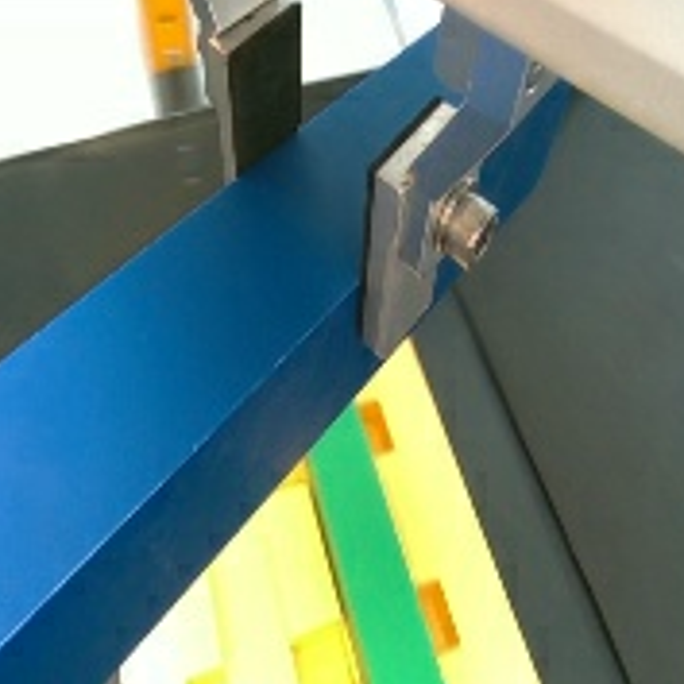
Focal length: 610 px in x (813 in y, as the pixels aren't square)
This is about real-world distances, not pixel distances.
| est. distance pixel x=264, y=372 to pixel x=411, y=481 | 28.7 centimetres |
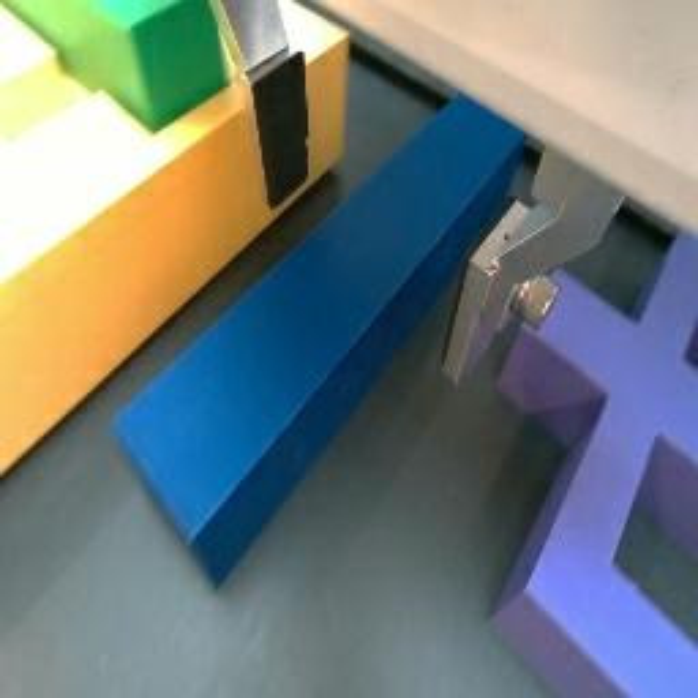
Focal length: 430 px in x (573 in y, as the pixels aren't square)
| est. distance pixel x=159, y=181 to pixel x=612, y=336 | 16.6 centimetres |
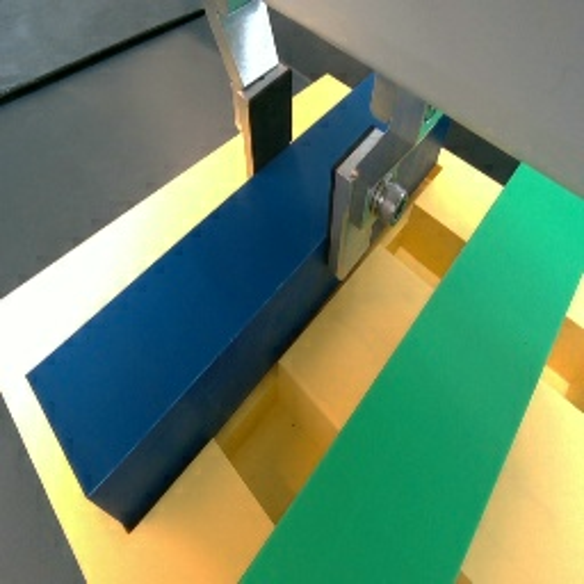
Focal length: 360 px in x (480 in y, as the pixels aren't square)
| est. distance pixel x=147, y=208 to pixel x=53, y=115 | 19.9 centimetres |
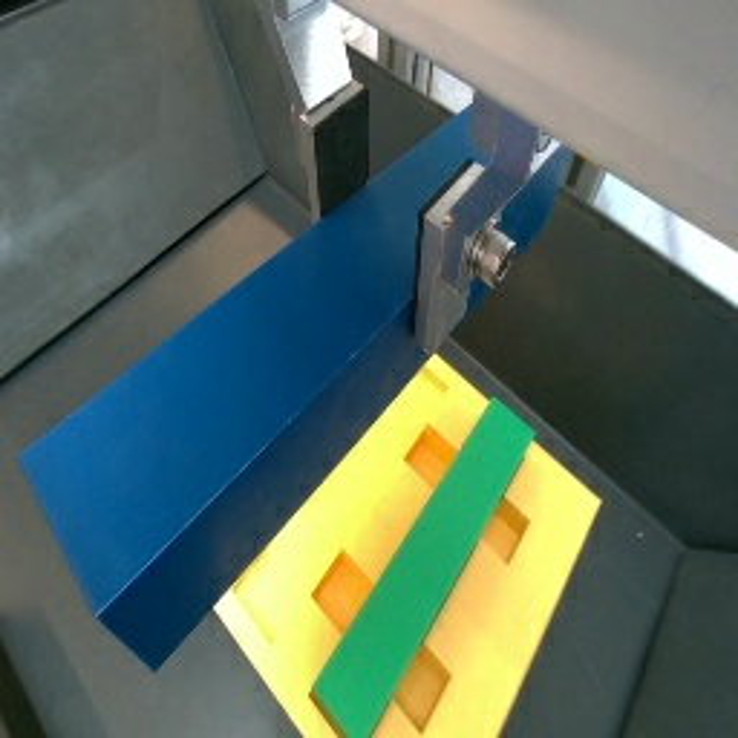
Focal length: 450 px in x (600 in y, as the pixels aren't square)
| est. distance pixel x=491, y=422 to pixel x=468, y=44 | 28.3 centimetres |
